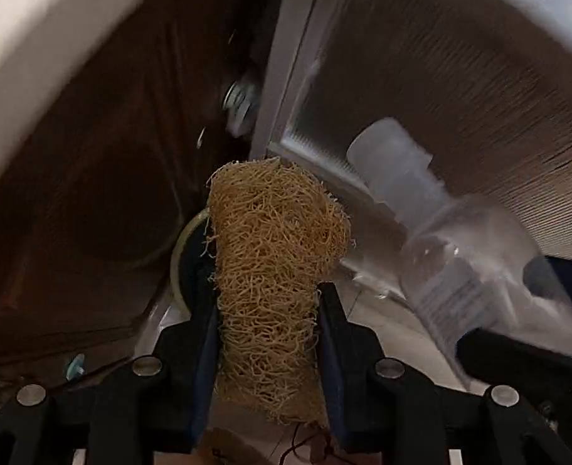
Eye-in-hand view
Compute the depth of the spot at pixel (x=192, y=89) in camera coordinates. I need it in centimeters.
approx. 30 centimeters
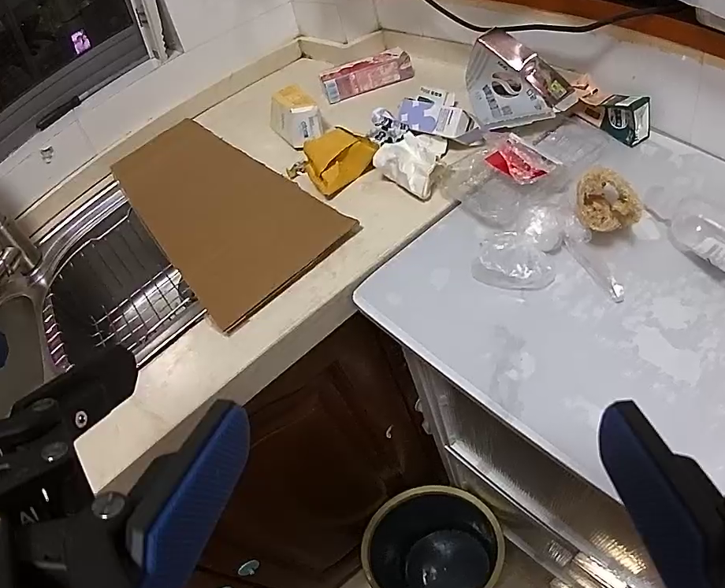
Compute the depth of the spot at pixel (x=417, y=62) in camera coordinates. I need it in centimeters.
approx. 69 centimeters
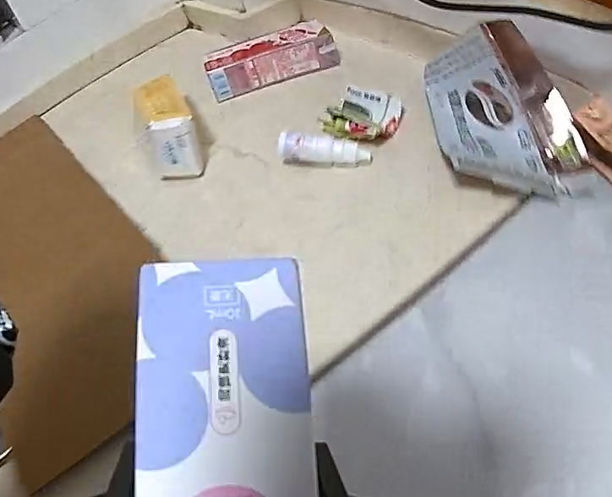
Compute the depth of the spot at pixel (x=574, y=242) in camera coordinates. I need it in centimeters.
approx. 31 centimeters
